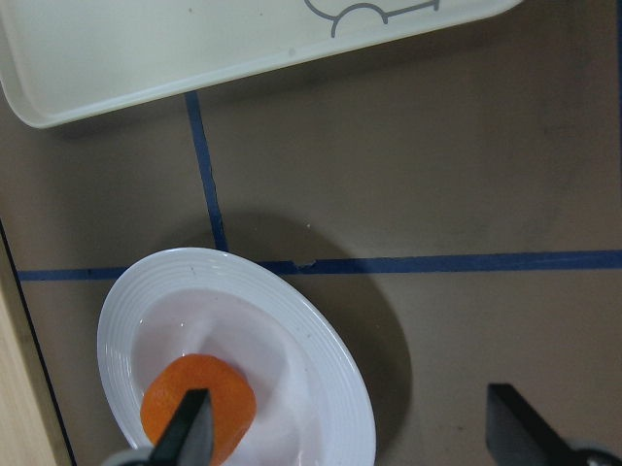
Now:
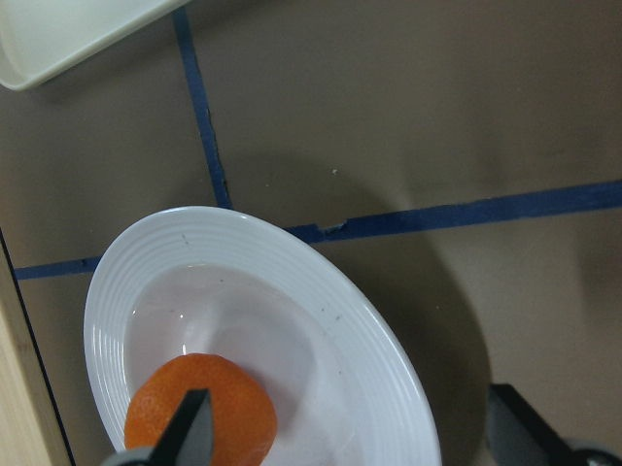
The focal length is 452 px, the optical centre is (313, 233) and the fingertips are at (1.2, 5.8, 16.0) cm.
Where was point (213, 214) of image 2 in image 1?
[217, 256]
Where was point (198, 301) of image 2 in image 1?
[197, 313]
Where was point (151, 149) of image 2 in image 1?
[159, 190]
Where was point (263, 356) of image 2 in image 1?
[247, 356]
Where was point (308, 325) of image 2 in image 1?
[283, 335]
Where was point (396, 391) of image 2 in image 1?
[347, 387]
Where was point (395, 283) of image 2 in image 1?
[348, 308]
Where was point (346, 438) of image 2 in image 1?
[308, 417]
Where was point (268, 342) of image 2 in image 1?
[251, 345]
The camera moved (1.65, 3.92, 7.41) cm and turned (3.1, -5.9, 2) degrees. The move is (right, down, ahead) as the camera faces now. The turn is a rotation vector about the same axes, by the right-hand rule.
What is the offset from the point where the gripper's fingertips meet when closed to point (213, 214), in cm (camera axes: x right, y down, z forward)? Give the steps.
In image 1: (217, 256)
Lens distortion: small
With the camera's turn undone = (217, 256) rotated by (-3.1, 5.9, -2) degrees = (266, 283)
Disparity in y = 283 - 214 = 69 px
Pixels from centre = 283 - 233 = 50 px
Depth = (focal length * move down - pixels from centre * move ahead) / disparity = (452 * 3.92 - 50 * 7.41) / 69 = (1771.84 - 370.5) / 69 = 1401.34 / 69 = 20.3 cm
Right of the camera = (x - centre x) * depth / focal length = (213 - 313) * 20.3 / 452 = -4.5 cm
Down from the camera = (y - centre y) * depth / focal length = (214 - 233) * 20.3 / 452 = -0.9 cm
Offset = (right, down, depth) - fingertips = (-4.5, -0.9, 20.3) - (1.2, 5.8, 16.0) = (-5.7, -6.7, 4.3) cm
Would closing now pinch that exact spot? no
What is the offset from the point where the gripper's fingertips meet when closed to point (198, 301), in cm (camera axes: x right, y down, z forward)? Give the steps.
In image 1: (197, 313)
Lens distortion: small
With the camera's turn undone = (197, 313) rotated by (-3.1, 5.9, -2) degrees = (248, 340)
Disparity in x = 248 - 198 = 50 px
Pixels from centre = 248 - 313 = -65 px
Depth = (focal length * move right - pixels from centre * move ahead) / disparity = (452 * 1.65 - (-65) * 7.41) / 50 = (745.8 - (-481.65)) / 50 = 1227.45 / 50 = 24.5 cm
Right of the camera = (x - centre x) * depth / focal length = (198 - 313) * 24.5 / 452 = -6.2 cm
Down from the camera = (y - centre y) * depth / focal length = (301 - 233) * 24.5 / 452 = 3.7 cm
Offset = (right, down, depth) - fingertips = (-6.2, 3.7, 24.5) - (1.2, 5.8, 16.0) = (-7.4, -2.1, 8.5) cm
Would closing now pinch that exact spot? no
